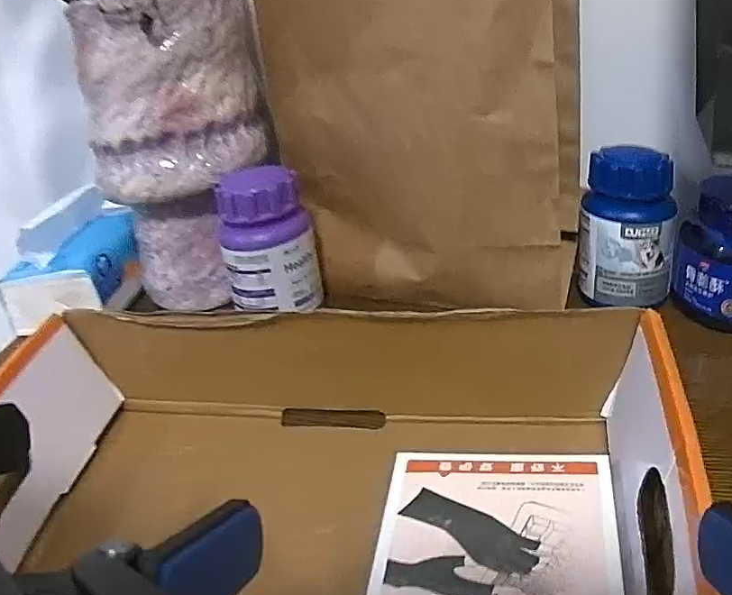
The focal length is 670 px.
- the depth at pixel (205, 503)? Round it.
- 13 inches
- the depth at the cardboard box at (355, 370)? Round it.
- 14 inches
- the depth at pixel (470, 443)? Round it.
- 13 inches
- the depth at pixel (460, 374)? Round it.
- 13 inches
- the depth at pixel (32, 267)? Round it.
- 19 inches
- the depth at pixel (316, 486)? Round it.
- 13 inches
